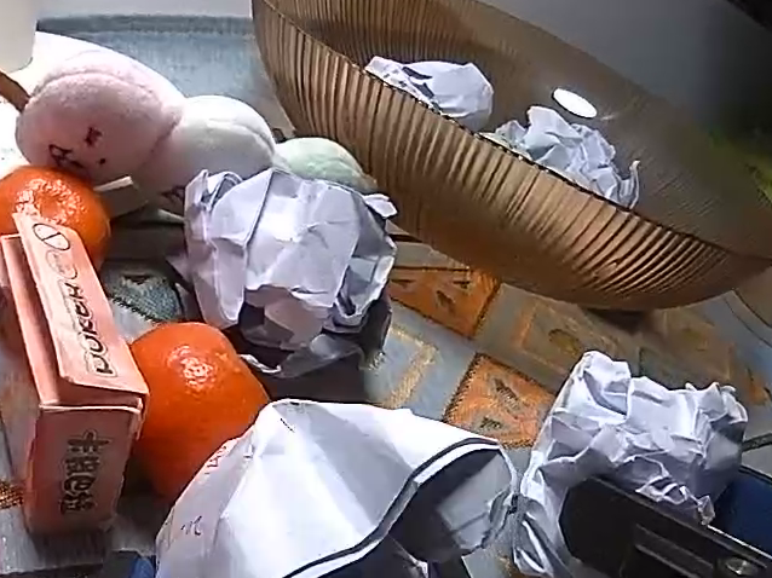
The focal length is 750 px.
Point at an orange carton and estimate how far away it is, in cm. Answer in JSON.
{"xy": [68, 382], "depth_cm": 12.8}
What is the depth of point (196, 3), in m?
0.36
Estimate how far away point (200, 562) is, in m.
0.10
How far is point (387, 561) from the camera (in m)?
0.10
